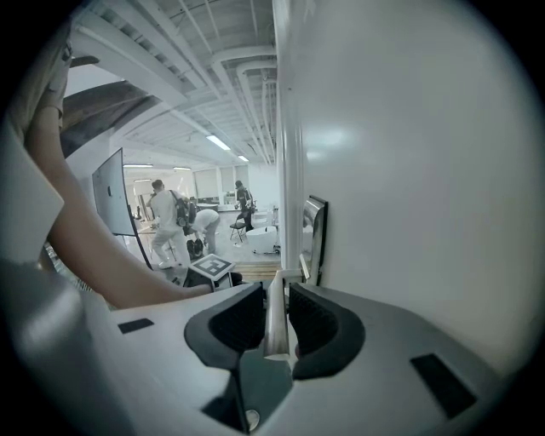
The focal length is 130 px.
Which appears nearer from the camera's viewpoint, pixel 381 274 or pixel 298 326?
pixel 381 274

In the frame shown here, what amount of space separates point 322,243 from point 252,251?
285.9 cm

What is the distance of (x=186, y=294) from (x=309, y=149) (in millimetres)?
285

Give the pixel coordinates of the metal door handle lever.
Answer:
(275, 319)

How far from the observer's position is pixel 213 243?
2582 millimetres

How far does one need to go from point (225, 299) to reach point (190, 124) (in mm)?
2922

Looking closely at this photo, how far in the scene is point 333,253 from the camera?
0.120 m

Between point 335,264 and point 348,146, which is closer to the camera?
point 348,146

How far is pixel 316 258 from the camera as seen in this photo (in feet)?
0.490

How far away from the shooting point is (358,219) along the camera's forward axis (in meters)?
0.080

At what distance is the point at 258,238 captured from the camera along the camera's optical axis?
2674mm

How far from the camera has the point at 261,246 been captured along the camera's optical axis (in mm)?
2744

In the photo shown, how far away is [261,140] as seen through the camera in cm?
264.4

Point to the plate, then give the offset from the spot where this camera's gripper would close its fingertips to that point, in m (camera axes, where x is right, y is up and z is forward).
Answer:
(313,239), offset (0.056, 0.029, 0.045)

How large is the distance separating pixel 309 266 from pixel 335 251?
0.198ft

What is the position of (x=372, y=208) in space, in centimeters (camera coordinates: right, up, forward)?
(5.9, 0.7, 6.5)

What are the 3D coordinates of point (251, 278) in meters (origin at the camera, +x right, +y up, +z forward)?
(-0.314, -0.853, 1.775)

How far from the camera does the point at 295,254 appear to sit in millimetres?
329

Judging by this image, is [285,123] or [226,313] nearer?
[226,313]
